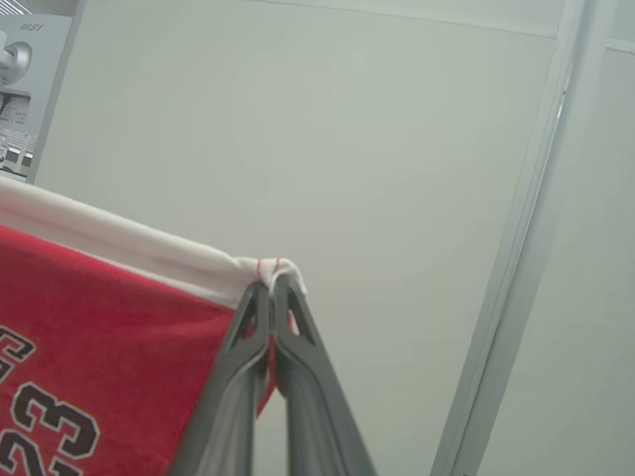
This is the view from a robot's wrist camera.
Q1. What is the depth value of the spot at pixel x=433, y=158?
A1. Around 65.7 cm.

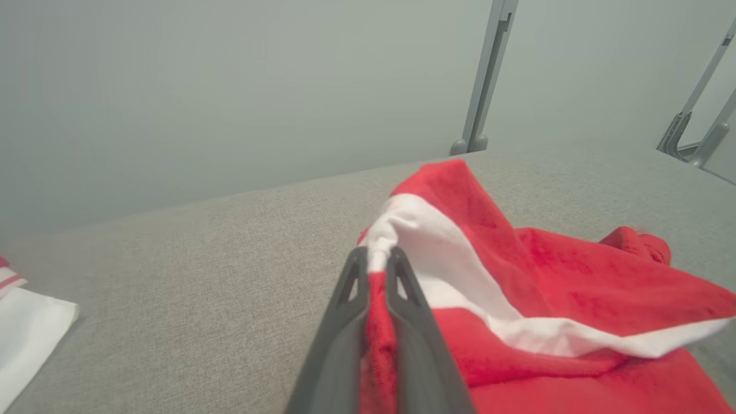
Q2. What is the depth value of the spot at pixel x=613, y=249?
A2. Around 19.8 cm.

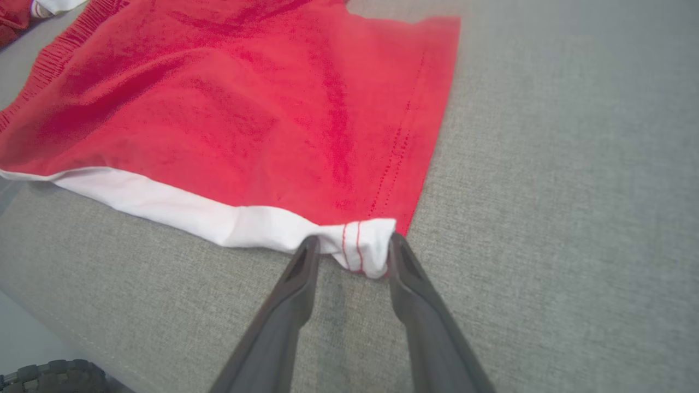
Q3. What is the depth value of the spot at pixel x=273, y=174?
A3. Around 12.9 cm.

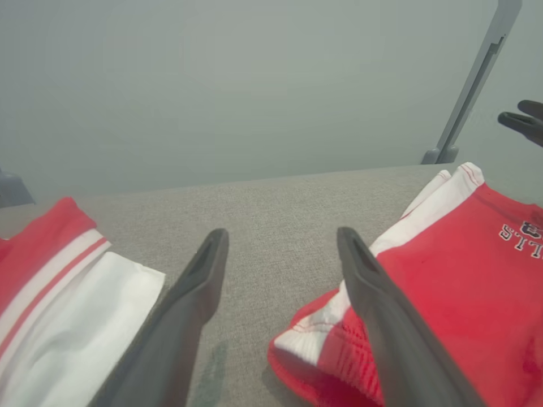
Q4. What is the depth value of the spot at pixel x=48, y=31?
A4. Around 40.9 cm.

